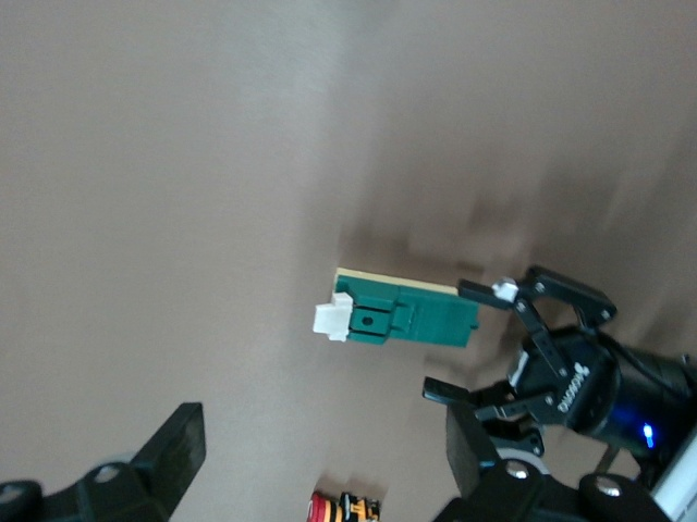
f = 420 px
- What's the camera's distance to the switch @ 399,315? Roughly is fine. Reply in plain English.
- That's 0.35 m.
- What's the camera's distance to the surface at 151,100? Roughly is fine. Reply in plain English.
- That's 0.32 m.
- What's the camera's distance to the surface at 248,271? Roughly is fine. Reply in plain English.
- That's 0.37 m.
